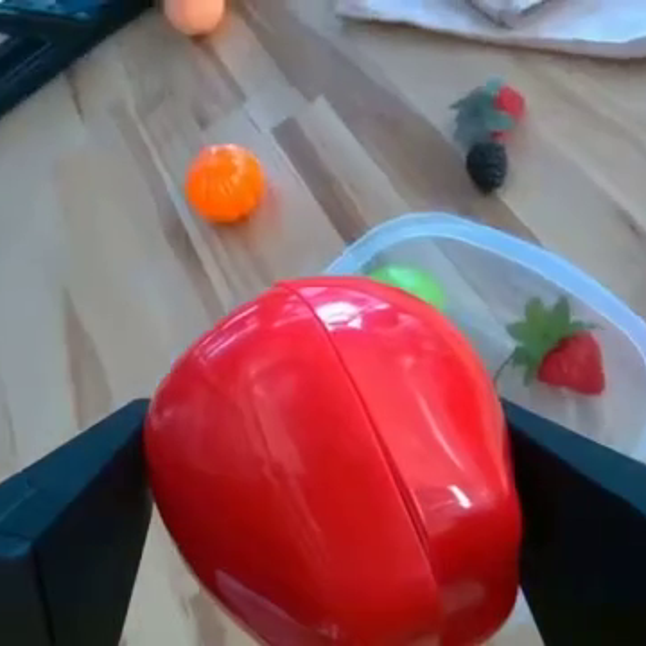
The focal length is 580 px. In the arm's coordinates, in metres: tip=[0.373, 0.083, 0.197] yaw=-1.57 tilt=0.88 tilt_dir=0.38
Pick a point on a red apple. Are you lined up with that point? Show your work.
Red apple: at (338, 458)
Where the gripper would land if it went straight down: (326, 424)
Offset right in the picture ≈ 0.011 m
Offset up in the picture ≈ -0.013 m
Picture right, in the arm's axes = (cos(yaw), sin(yaw)) = (cos(-1.57), sin(-1.57)) = (0.001, -1.000)
Picture up, in the arm's axes = (-sin(yaw), cos(yaw)) = (1.000, 0.001)
Move = offset right · picture right + offset up · picture up = 0.011 · (0.001, -1.000) + (-0.013) · (1.000, 0.001) = (-0.013, -0.011) m
Target = tip + move = (0.373, 0.083) + (-0.013, -0.011) = (0.360, 0.072) m
Distance to move = √((-0.013)² + (-0.011)²) = 0.017 m
Lined up (within 0.02 m)? 0.017 < 0.02, so yes
